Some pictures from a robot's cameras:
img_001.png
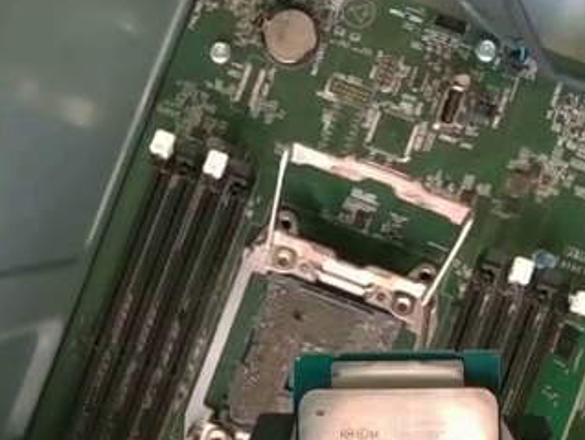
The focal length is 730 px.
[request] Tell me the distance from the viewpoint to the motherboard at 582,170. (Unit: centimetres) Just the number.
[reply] 26.4
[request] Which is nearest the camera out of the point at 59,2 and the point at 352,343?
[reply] point at 59,2
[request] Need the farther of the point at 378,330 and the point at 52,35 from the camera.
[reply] point at 378,330
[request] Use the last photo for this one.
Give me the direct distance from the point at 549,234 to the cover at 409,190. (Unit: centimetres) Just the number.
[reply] 5.5
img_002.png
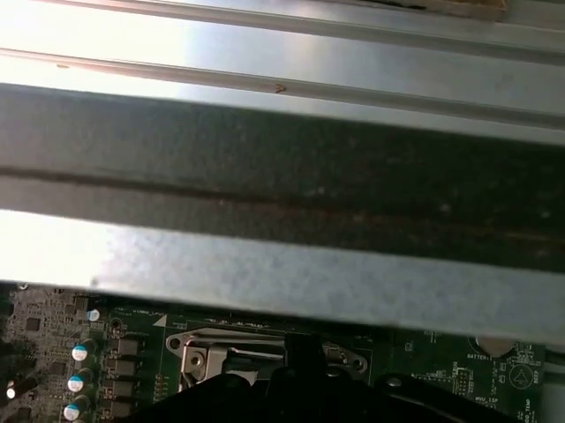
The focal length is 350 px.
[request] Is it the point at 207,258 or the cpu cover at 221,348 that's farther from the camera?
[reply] cpu cover at 221,348
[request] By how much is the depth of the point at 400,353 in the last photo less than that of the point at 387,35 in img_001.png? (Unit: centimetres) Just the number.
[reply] 9.2
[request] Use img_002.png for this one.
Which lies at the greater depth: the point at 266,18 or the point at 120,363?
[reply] point at 266,18
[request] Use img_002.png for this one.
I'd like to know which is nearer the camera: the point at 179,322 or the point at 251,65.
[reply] point at 179,322
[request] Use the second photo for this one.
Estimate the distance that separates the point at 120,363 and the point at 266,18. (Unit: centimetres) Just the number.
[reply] 21.1
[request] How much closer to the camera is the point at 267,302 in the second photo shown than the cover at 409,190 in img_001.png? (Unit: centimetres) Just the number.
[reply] 23.8
